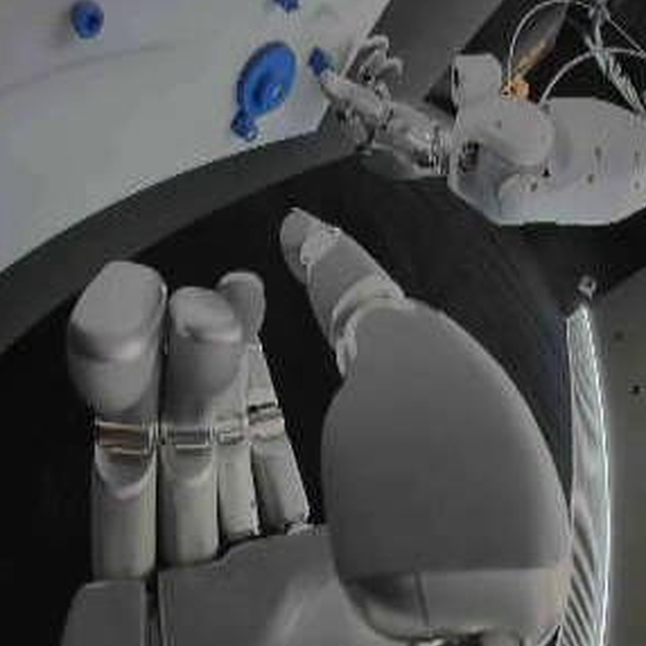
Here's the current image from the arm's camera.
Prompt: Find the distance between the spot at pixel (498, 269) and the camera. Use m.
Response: 1.643 m

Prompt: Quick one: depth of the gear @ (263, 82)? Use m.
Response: 0.223 m

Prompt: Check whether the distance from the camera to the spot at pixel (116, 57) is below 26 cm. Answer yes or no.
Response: yes

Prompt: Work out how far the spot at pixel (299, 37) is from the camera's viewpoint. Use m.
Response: 0.228 m

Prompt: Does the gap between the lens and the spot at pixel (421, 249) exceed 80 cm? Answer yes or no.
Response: yes

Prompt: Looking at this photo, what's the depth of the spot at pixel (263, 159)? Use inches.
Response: 14.4 in

